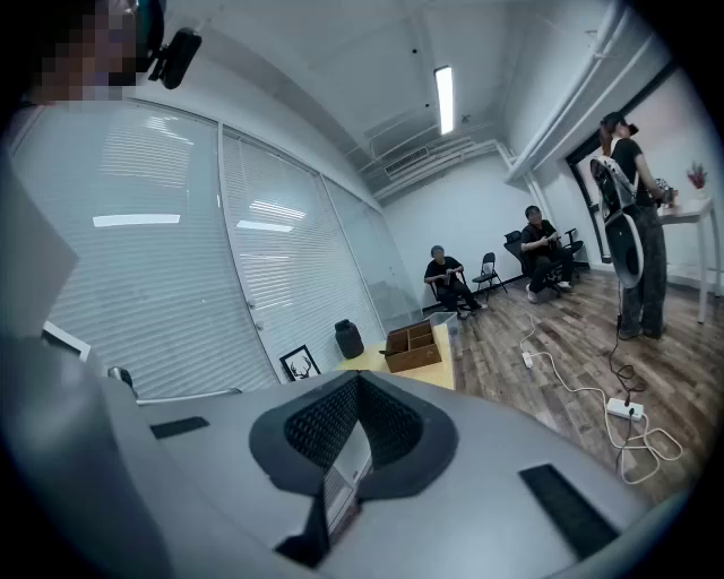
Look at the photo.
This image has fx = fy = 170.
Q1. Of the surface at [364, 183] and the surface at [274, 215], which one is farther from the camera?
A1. The surface at [364, 183].

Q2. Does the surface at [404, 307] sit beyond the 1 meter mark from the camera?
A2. Yes.

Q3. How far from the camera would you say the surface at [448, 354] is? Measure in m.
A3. About 0.56 meters.

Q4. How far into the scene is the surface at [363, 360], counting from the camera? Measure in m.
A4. About 0.85 meters.

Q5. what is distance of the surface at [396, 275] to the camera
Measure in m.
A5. About 2.66 meters.

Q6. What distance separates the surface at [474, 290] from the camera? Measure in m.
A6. About 2.95 meters.

